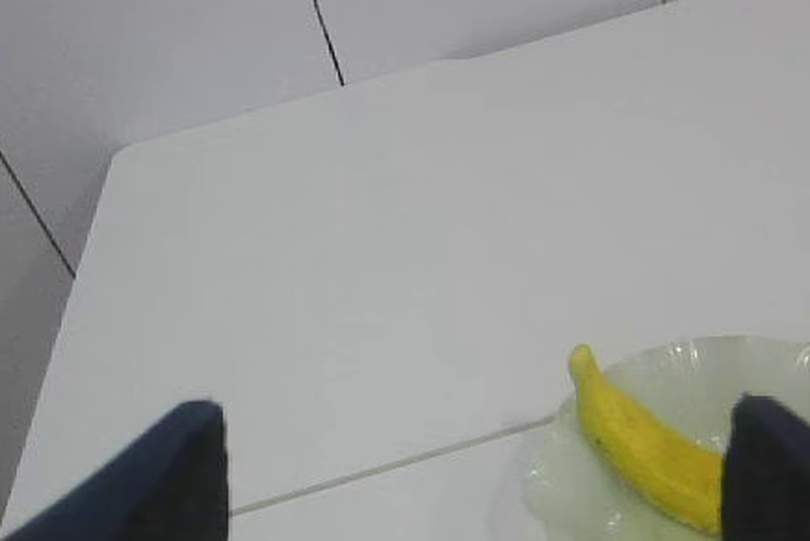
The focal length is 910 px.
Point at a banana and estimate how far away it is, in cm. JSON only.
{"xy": [671, 471], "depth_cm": 51.0}
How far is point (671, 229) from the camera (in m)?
0.743
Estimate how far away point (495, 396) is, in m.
0.638
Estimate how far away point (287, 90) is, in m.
1.101
